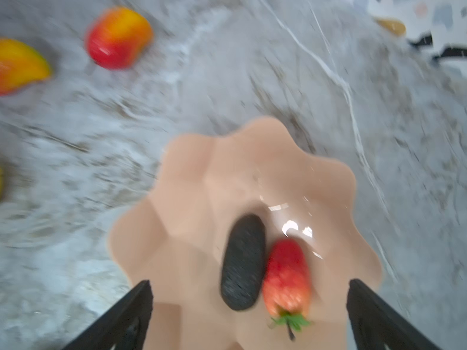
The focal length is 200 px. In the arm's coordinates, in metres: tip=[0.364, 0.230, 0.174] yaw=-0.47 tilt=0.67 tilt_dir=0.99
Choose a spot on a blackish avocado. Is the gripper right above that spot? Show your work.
Blackish avocado: pixel (243, 259)
Spot straight below the gripper: (238, 251)
Offset right in the image ~ 0.005 m
Offset up in the image ~ -0.007 m
Image right, in the arm's axes = (cos(yaw), sin(yaw)) = (cos(-0.47), sin(-0.47)) = (0.892, -0.453)
Image up, in the arm's axes = (-sin(yaw), cos(yaw)) = (0.453, 0.892)
Move = offset right * image right + offset up * image up = 0.005 * (0.892, -0.453) + (-0.007) * (0.453, 0.892) = (0.001, -0.009) m
Target = tip + move = (0.364, 0.230) + (0.001, -0.009) = (0.365, 0.221) m
Distance to move = sqrt(0.001**2 + (-0.009)**2) = 0.009 m
Lined up (within 0.02 m)? 0.009 < 0.02, so yes
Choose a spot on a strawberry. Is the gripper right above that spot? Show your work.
Strawberry: pixel (287, 288)
Spot straight below the gripper: (238, 251)
Offset right in the image ~ 0.046 m
Offset up in the image ~ -0.031 m
Image right, in the arm's axes = (cos(yaw), sin(yaw)) = (cos(-0.47), sin(-0.47)) = (0.892, -0.453)
Image up, in the arm's axes = (-sin(yaw), cos(yaw)) = (0.453, 0.892)
Move = offset right * image right + offset up * image up = 0.046 * (0.892, -0.453) + (-0.031) * (0.453, 0.892) = (0.027, -0.048) m
Target = tip + move = (0.364, 0.230) + (0.027, -0.048) = (0.391, 0.182) m
Distance to move = sqrt(0.027**2 + (-0.048)**2) = 0.055 m
Lined up (within 0.02 m)? 0.055 >= 0.02, so no
